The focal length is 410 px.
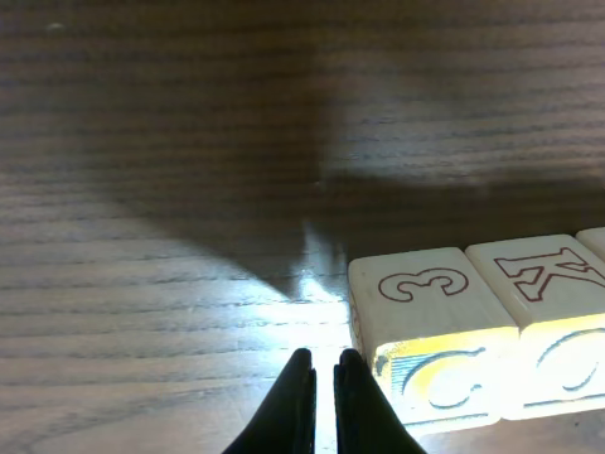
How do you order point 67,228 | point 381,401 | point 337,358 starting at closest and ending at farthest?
point 381,401
point 67,228
point 337,358

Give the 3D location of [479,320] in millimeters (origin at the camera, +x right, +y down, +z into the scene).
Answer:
(35, 19, 79)

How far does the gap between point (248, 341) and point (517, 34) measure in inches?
3.77

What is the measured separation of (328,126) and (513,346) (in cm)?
5.8

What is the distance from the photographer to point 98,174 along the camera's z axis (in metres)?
0.088

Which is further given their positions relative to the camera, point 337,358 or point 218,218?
point 337,358

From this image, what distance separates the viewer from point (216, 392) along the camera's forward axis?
0.396 feet

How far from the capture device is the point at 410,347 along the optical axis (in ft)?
0.256

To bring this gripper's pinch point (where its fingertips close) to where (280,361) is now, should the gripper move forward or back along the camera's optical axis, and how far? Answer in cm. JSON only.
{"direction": "forward", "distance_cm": 2.1}

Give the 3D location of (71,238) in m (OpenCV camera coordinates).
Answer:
(-0.052, 0.003, 0.095)

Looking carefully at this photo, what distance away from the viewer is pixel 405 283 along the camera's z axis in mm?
91

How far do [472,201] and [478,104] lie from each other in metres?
0.023

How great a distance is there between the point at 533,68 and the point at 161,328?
0.107 metres

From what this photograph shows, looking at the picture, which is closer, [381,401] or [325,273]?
[381,401]

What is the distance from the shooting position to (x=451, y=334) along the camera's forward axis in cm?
7.7

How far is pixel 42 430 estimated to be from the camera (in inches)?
4.87

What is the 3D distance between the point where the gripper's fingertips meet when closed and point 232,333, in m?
0.027

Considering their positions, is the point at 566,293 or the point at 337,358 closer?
the point at 566,293

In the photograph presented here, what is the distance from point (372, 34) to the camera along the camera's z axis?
7.8cm

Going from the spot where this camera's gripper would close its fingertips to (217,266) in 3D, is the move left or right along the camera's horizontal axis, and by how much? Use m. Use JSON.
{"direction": "left", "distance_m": 0.024}

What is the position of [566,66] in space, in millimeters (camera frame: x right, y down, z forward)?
(55, -34, 82)

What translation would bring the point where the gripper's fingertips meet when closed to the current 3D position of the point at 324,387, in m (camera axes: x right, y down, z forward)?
(0.003, 0.014, 0.028)

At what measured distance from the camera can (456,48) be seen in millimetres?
80

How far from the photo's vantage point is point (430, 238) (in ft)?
0.329

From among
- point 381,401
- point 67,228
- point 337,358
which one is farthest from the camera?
point 337,358

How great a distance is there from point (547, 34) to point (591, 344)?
63 mm

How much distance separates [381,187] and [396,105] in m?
0.018
